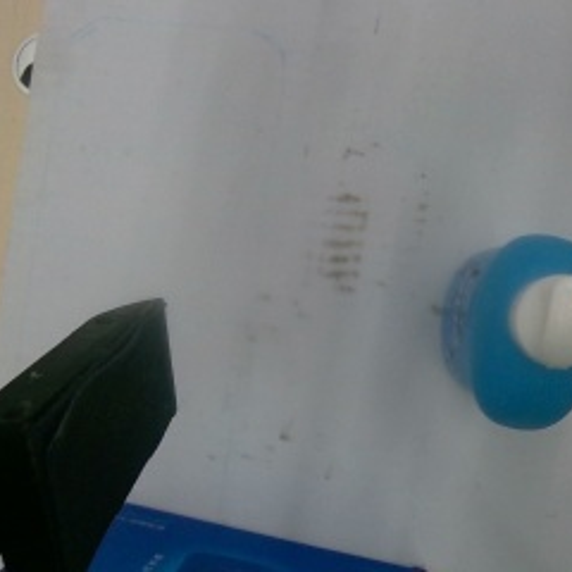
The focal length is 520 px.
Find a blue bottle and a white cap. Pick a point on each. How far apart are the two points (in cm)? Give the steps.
Blue bottle: at (525, 308), depth ~ 18.5 cm
White cap: at (558, 315), depth ~ 17.6 cm
Offset across the image ~ 0.9 cm
Depth offset = 18.5 - 17.6 = 0.9 cm
Straight-line distance = sqrt(offset across the image**2 + depth offset**2) = sqrt(0.9**2 + 0.9**2) = 1.3 cm
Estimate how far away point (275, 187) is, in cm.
38.7
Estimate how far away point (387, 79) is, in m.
0.382
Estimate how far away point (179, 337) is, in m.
0.391
